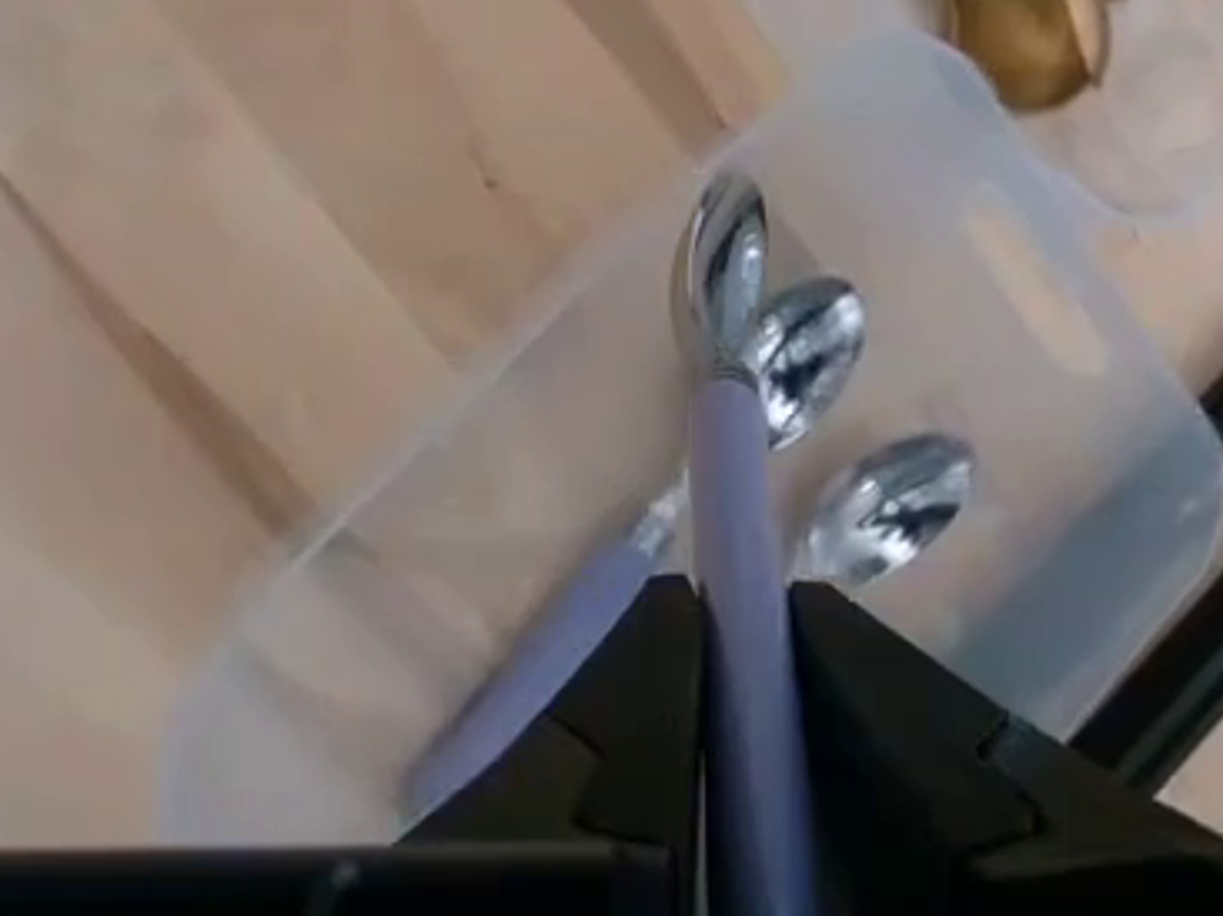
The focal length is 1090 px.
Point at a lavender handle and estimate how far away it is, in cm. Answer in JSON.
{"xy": [589, 596], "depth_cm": 27.1}
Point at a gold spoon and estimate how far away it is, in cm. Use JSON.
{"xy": [1014, 28], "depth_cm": 28.3}
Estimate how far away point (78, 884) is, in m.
0.034
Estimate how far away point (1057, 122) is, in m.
0.311
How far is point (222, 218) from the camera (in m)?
0.233
